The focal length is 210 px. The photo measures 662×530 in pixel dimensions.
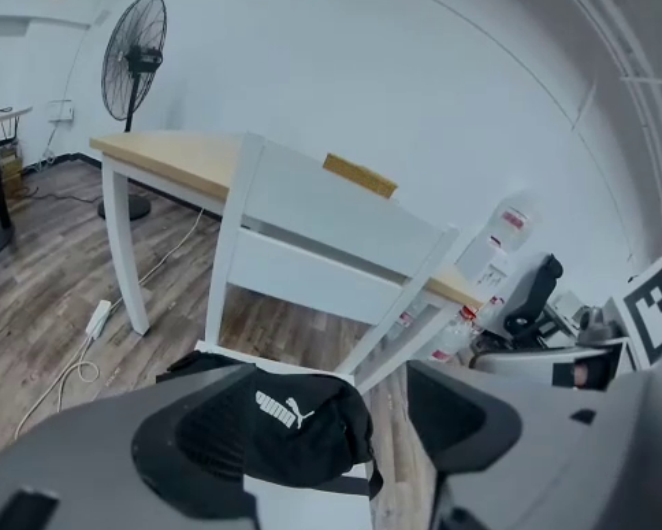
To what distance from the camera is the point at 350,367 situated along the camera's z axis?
1.655ft

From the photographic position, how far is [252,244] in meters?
0.321

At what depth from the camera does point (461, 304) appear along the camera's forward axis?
45.7 cm

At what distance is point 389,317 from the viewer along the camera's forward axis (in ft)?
1.369

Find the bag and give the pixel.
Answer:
[275,433]

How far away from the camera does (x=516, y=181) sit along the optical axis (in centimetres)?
121.6

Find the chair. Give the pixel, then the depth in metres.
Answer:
(330,241), 0.318 metres

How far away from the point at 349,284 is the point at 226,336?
82.2 cm

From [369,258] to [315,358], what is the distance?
0.865 m

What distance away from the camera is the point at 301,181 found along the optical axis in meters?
0.265

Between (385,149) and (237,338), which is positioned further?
(385,149)

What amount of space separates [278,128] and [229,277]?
132.8 centimetres

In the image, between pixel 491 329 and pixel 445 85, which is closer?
pixel 445 85

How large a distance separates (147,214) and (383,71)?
2.009 m

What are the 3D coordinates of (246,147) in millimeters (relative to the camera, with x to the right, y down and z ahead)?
(-108, -150, 233)

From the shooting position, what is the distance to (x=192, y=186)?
341 mm

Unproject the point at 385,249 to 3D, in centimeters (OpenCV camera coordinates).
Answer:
(8.8, -2.5, 33.1)

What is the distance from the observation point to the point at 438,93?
1.018 meters

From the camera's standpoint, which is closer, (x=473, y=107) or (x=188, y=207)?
(x=473, y=107)
